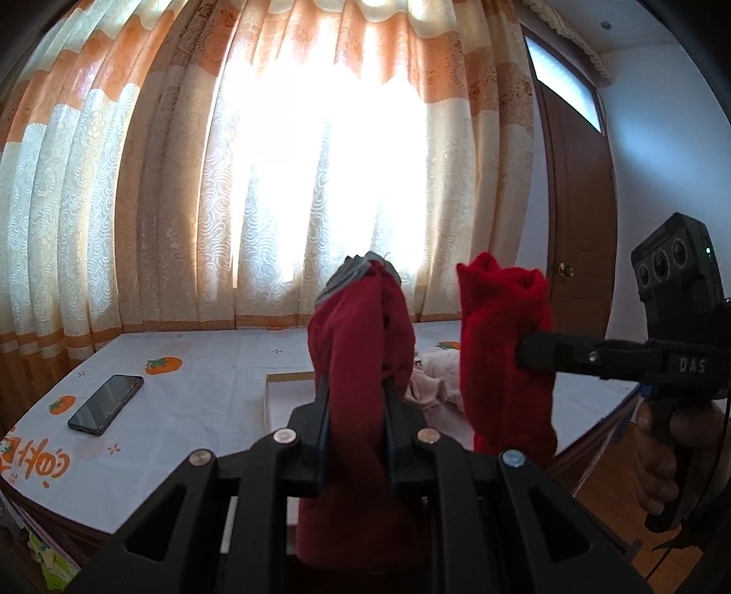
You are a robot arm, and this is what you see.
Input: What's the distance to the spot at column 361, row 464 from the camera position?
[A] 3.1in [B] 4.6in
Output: [A]
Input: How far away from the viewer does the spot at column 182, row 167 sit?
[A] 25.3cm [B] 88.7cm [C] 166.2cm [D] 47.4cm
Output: [D]
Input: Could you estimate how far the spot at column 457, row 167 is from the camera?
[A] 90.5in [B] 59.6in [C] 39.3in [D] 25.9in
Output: [D]
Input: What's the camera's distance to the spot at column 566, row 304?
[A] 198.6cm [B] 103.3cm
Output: [B]
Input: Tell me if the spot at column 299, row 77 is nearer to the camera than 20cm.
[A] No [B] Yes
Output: [A]
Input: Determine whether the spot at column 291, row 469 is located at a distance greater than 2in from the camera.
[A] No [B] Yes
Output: [B]
